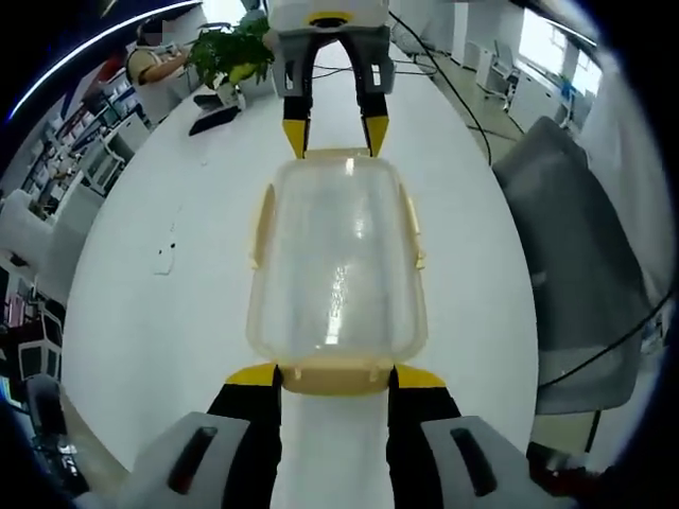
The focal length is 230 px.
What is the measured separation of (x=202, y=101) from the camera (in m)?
0.526

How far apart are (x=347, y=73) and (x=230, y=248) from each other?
709 millimetres

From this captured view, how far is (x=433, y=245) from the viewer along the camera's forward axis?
0.898ft

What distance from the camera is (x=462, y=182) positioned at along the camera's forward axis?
12.41 inches

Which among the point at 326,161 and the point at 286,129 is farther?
the point at 326,161

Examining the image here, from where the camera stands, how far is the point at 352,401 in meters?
0.207

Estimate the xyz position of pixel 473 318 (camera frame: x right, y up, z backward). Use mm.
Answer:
(166, -68, -229)

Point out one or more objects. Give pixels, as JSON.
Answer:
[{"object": "clear plastic container", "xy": [337, 265]}, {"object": "green plant", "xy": [233, 48]}, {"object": "yellow side latches", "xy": [258, 223]}, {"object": "round white table", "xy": [138, 244]}, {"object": "grey chair", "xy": [578, 265]}, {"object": "person", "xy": [159, 64]}]

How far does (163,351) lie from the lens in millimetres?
244

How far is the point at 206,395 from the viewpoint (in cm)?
21.7

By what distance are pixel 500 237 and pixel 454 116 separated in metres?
0.355

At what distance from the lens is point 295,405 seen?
0.210 m

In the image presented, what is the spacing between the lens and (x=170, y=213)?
35.9cm

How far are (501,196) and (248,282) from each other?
424mm

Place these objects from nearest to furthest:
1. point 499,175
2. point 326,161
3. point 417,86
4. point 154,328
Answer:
point 326,161, point 154,328, point 499,175, point 417,86

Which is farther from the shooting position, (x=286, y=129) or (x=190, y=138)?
(x=190, y=138)

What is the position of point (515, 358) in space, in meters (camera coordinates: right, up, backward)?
(0.228, -0.123, -0.198)

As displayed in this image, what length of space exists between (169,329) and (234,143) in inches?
16.17
